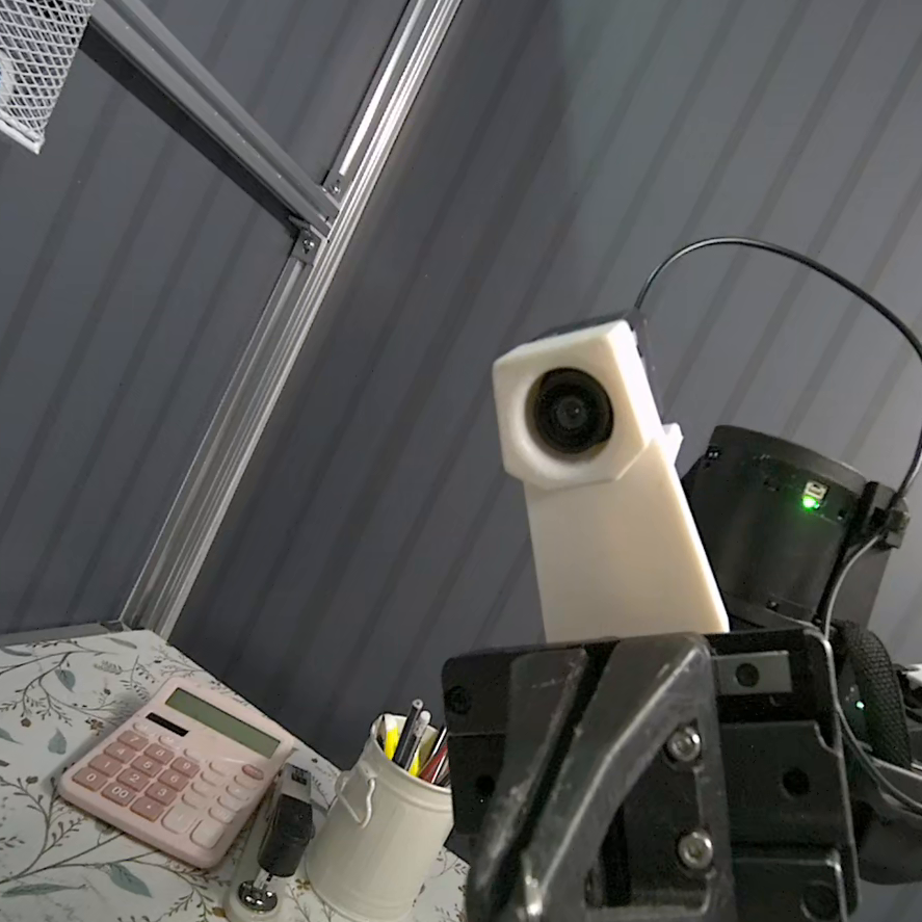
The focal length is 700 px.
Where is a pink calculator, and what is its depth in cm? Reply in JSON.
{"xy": [174, 780], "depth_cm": 52.0}
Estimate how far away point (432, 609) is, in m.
0.732
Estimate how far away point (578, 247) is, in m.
0.703
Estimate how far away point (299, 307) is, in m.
0.742
